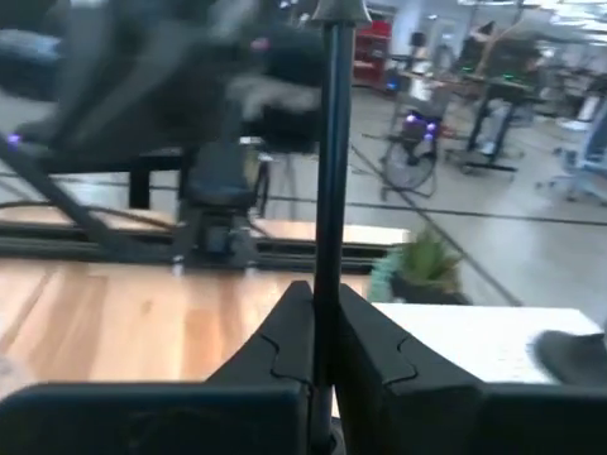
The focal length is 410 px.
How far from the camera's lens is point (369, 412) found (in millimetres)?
66

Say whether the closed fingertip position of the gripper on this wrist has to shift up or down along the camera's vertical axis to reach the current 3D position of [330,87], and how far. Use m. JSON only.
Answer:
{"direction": "up", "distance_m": 0.047}

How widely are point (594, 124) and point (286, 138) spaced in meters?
4.764

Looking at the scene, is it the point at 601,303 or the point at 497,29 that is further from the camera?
the point at 497,29

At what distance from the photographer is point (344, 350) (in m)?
0.080

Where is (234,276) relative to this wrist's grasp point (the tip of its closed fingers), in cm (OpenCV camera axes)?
(-10.7, 5.3, 49.4)

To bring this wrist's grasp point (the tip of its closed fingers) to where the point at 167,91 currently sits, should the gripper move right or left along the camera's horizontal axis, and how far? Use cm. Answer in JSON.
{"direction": "left", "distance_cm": 6.6}

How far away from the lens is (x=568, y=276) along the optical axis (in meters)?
2.723

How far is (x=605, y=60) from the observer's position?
463.5 centimetres

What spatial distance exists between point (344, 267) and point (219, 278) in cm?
20.0

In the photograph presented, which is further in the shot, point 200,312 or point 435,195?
point 435,195

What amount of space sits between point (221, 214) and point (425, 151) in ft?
10.593

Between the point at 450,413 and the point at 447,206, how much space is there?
3656 millimetres

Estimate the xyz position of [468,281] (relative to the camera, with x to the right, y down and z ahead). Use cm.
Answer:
(96.1, 31.4, 245.6)

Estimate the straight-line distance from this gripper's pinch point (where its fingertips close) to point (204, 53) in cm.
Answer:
13.2

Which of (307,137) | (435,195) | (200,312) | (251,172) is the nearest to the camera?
(307,137)

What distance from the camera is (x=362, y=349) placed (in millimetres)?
70

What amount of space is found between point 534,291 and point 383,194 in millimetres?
1375

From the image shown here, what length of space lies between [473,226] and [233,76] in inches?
129.19

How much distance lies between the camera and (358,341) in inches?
2.88

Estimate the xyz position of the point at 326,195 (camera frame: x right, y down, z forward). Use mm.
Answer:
(5, -7, 88)

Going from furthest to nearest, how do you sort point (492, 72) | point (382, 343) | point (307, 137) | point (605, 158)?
point (492, 72) → point (605, 158) → point (307, 137) → point (382, 343)

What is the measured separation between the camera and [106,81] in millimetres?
160

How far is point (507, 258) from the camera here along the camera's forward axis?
2.805m

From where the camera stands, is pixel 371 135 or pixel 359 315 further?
pixel 371 135

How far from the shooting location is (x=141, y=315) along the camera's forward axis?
49.1cm

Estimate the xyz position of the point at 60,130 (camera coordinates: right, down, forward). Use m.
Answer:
(-0.092, -0.036, 0.150)
